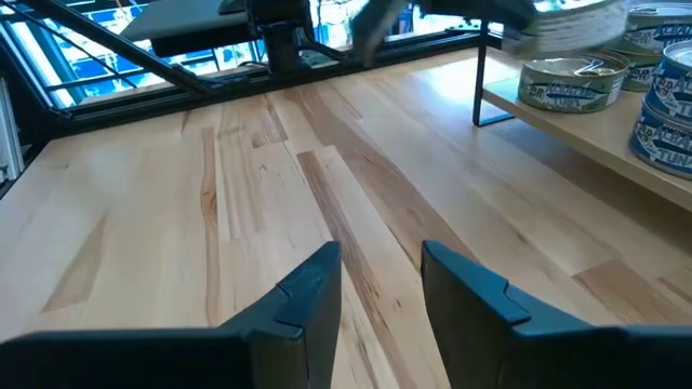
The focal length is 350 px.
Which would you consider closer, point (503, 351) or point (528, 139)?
point (503, 351)

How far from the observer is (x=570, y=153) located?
339 mm

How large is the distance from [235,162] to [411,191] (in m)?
0.202

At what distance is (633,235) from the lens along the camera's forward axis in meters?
0.249

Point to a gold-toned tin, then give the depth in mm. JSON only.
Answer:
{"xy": [571, 80], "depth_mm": 293}

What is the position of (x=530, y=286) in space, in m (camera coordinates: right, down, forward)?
(0.112, 0.058, 0.223)

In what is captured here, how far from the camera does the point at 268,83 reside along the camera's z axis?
559mm

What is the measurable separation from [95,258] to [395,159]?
0.917ft

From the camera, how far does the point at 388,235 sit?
274 mm

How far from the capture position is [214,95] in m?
0.540

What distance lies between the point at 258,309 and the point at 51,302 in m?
0.283

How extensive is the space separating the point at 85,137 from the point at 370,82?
0.420m

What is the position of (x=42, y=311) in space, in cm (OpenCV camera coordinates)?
(-22.0, 8.2, 24.7)

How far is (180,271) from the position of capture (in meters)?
0.264

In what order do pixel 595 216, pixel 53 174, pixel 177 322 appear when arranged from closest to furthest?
pixel 177 322
pixel 595 216
pixel 53 174

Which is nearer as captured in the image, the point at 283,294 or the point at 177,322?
the point at 283,294

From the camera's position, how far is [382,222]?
0.941 ft

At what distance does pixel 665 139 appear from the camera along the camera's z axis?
22.4cm
